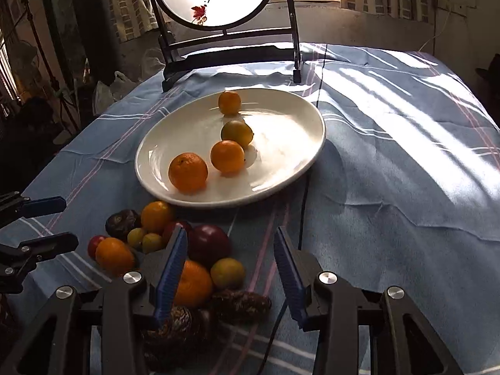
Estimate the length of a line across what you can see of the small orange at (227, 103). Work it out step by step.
Physical size ≈ 3.9 cm
Opposite edges: (217, 103), (241, 103)
Apparent size = 241 − 217 = 24 px
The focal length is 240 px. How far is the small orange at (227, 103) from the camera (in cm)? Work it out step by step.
Depth = focal length × physical size / apparent size = 240 × 3.9 / 24 = 39.0 cm
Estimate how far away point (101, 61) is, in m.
1.383
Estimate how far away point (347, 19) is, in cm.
87.7
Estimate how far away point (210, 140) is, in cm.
34.9
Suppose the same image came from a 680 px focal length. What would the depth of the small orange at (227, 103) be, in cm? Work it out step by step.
Depth = focal length × physical size / apparent size = 680 × 3.9 / 24 = 110.5 cm
